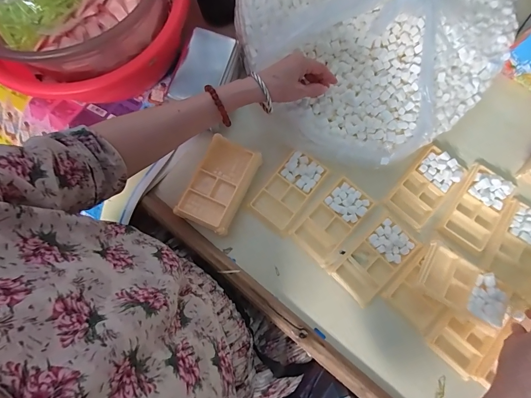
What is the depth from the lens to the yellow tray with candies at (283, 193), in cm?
50.7
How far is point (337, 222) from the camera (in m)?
0.491
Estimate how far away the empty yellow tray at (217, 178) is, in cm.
48.0
